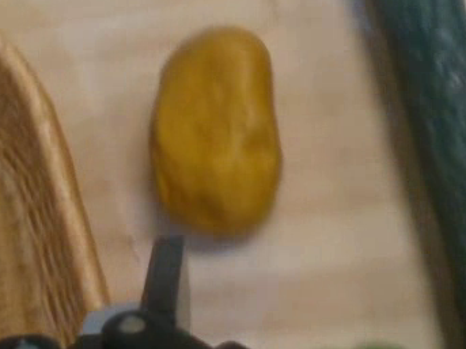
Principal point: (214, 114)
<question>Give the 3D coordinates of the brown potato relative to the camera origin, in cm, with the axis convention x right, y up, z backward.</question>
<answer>(0.0, -0.8, -35.5)</answer>
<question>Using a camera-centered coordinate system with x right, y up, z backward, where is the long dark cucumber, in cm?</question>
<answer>(10.2, -0.1, -35.7)</answer>
